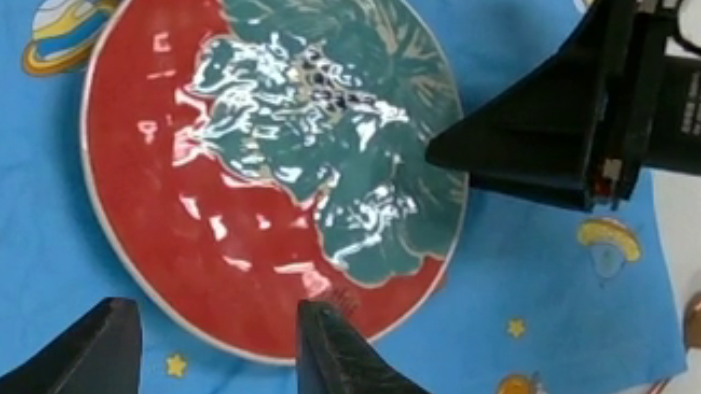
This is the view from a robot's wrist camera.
The plate seen at [266, 102] sits on which side of the fingers, left or right?
1) left
2) right
Answer:
2
how far in front of the tool tip is the plate seen at [266, 102], along the approach
1) 45 cm
2) 12 cm
3) 7 cm
4) 24 cm
Answer:
4
